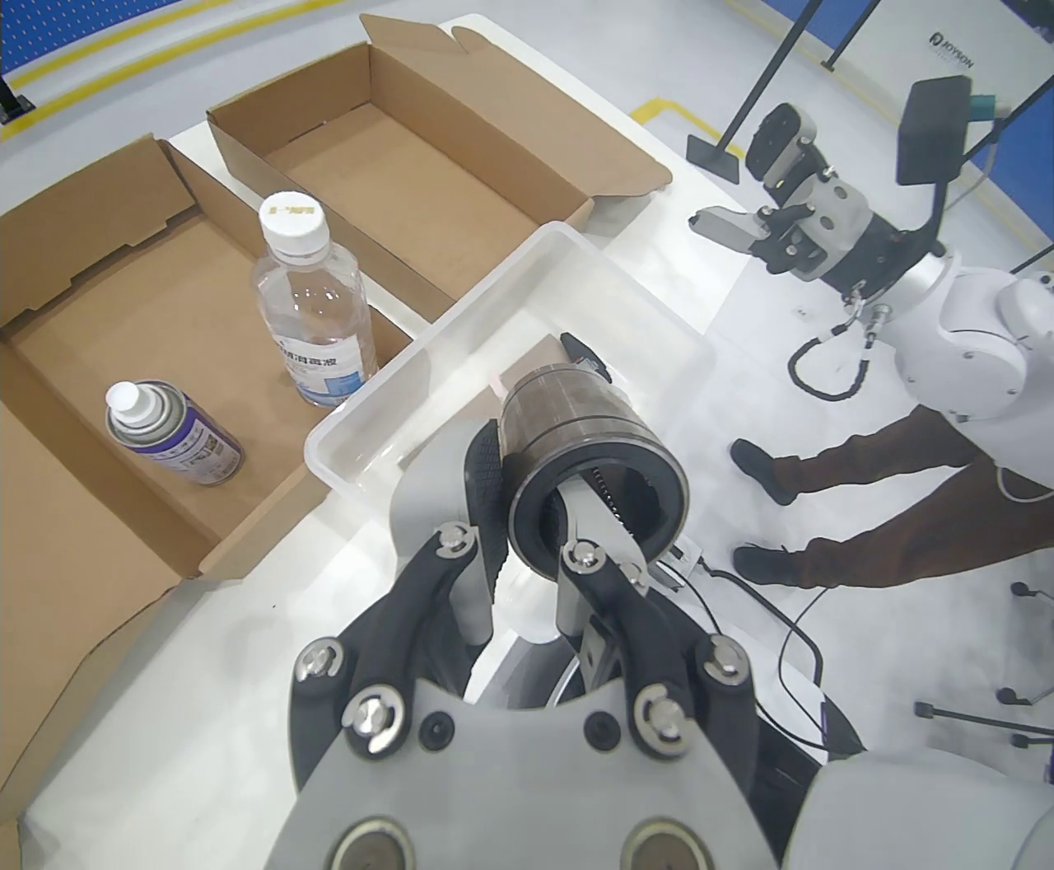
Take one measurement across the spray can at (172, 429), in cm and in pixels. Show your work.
True size ≈ 4.3 cm
Edges: (156, 462), (189, 399)
Apparent size = √((189 - 156)² + (462 - 399)²) = 71 px
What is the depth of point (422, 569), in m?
0.087
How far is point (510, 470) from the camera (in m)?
0.126
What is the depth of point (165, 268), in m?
0.340
